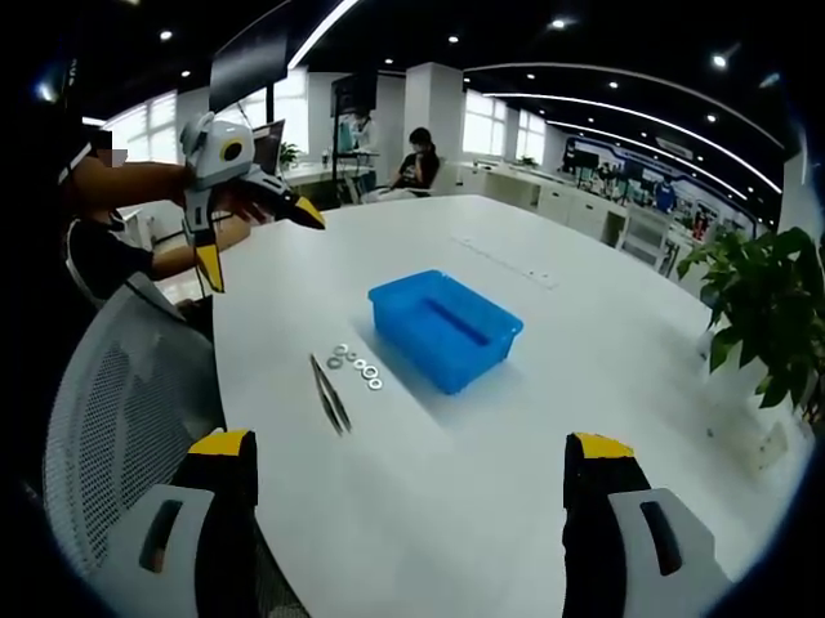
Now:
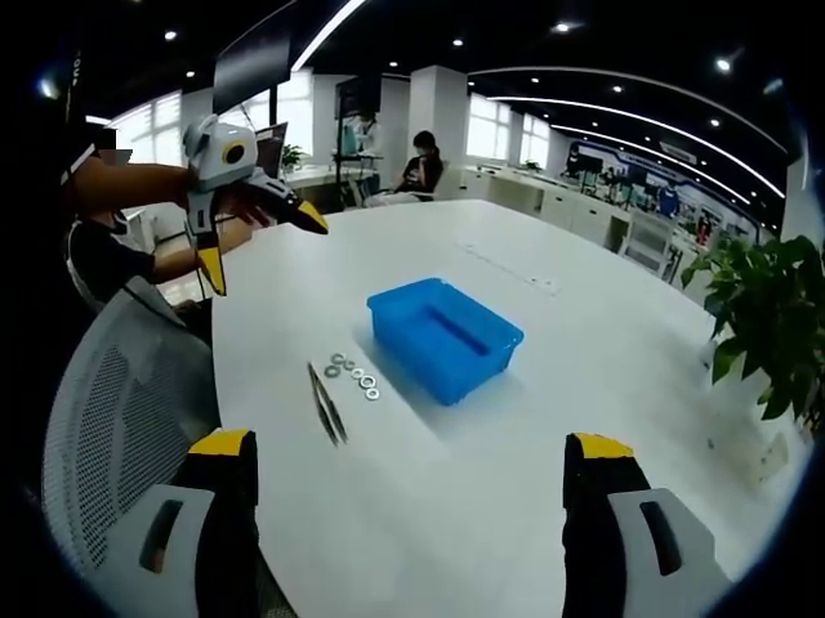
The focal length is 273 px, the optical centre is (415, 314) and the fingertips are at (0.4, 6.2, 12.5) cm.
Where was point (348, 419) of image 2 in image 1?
[352, 408]
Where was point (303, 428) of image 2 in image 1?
[306, 420]
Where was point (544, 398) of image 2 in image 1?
[544, 388]
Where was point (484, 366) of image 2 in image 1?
[484, 356]
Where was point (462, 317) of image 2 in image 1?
[462, 308]
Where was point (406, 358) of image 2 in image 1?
[408, 349]
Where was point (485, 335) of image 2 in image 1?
[485, 326]
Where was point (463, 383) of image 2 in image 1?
[464, 372]
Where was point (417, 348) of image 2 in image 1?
[418, 339]
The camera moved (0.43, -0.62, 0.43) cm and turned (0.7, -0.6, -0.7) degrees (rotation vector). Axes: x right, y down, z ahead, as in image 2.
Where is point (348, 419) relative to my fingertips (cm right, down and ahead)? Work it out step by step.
Same point in image 1: (352, 408)
Lens distortion: small
Corrected for the turn = (352, 408) rotated by (-0.7, 0.6, 0.7) degrees = (354, 411)
Shift in y = 411 - 419 = -8 px, too small to triangulate
Estimated depth ≈ 25.8 cm
Right of the camera ≈ -6.8 cm
Down from the camera ≈ 10.7 cm
From the fingertips = (right, down, depth) - fingertips = (-6.8, 10.7, 25.8) - (0.4, 6.2, 12.5) = (-7.2, 4.5, 13.3) cm
Between the fingers? no
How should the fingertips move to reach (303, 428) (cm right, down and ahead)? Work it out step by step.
Same point in image 1: (306, 420)
Lens distortion: too large to triangulate
Estimated depth ≈ 24.2 cm
Right of the camera ≈ -11.3 cm
Down from the camera ≈ 11.5 cm
From the fingertips = (right, down, depth) - fingertips = (-11.3, 11.5, 24.2) - (0.4, 6.2, 12.5) = (-11.7, 5.3, 11.7) cm
Between the fingers? no
